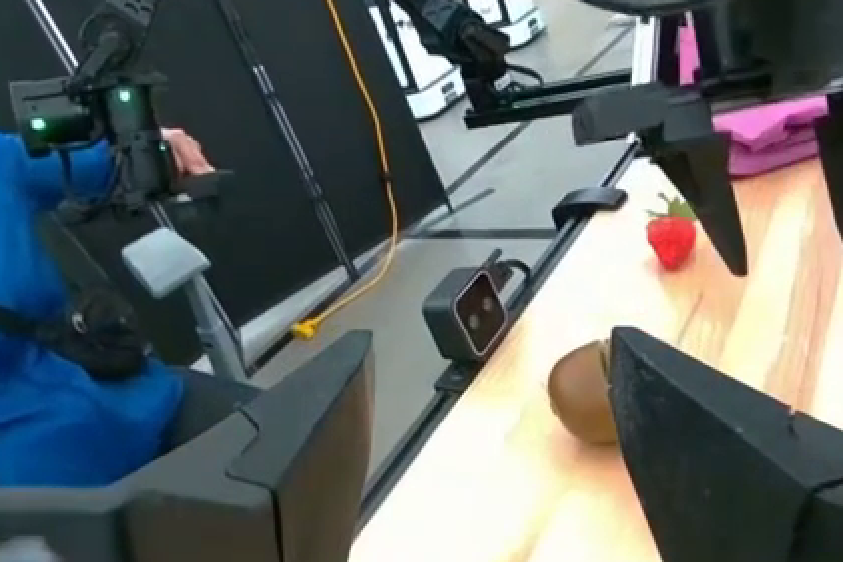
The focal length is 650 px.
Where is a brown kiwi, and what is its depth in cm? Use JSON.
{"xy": [576, 377], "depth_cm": 31.4}
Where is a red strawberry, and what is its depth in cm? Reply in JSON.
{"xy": [670, 228], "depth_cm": 42.8}
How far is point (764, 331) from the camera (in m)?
0.351
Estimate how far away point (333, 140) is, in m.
2.566
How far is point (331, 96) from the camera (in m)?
2.529
